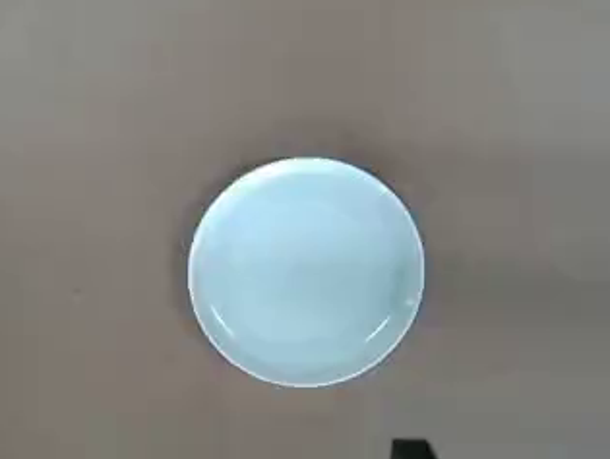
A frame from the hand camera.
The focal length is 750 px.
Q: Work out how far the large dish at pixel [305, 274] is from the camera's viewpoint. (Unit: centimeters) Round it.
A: The camera is 60 centimeters from the large dish at pixel [305, 274].
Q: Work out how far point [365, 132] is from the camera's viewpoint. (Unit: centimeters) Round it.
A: The camera is 60 centimeters from point [365, 132].
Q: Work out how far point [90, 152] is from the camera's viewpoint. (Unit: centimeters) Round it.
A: The camera is 57 centimeters from point [90, 152].
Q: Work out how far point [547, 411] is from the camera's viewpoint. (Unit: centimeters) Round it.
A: The camera is 66 centimeters from point [547, 411].
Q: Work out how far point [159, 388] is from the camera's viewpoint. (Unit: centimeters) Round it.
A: The camera is 62 centimeters from point [159, 388].
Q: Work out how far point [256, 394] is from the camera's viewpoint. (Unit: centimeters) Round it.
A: The camera is 63 centimeters from point [256, 394].
